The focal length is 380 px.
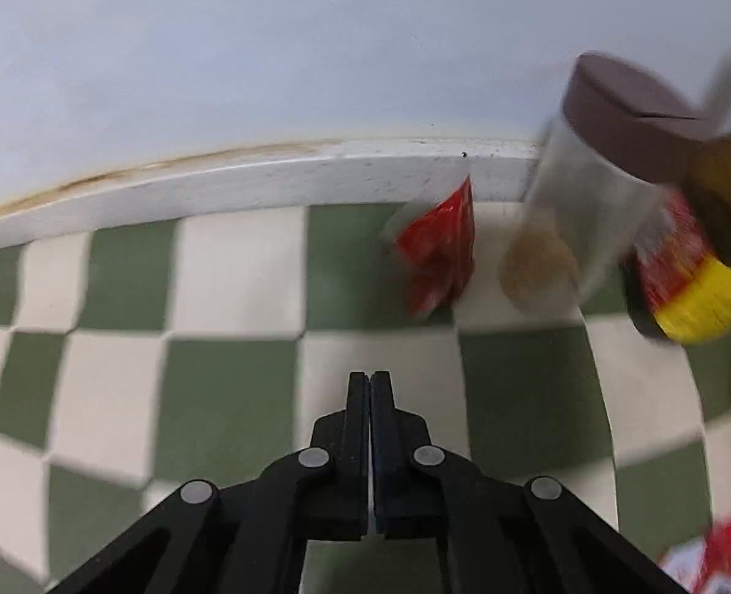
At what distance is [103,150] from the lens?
0.183m

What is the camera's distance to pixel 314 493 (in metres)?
0.071

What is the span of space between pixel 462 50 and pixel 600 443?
205 millimetres

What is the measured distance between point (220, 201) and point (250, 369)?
0.101 metres

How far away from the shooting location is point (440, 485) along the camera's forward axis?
0.232 feet

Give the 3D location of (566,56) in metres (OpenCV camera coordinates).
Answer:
(0.113, -0.134, 0.154)

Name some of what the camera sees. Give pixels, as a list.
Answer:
- small red sachet (439, 248)

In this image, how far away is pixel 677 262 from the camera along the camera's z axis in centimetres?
14.0

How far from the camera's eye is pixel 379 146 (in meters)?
0.192

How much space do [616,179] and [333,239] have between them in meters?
0.137

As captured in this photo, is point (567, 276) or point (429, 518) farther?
point (567, 276)

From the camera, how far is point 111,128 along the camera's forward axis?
0.173 meters

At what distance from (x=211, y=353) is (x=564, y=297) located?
0.167 m

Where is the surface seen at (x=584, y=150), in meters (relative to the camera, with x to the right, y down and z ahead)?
(0.083, -0.055, 0.115)

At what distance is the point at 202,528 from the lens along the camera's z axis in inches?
2.17

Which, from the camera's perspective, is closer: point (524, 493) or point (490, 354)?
point (524, 493)

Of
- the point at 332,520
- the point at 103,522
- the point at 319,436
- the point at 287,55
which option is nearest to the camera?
the point at 332,520

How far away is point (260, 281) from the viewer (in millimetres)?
180
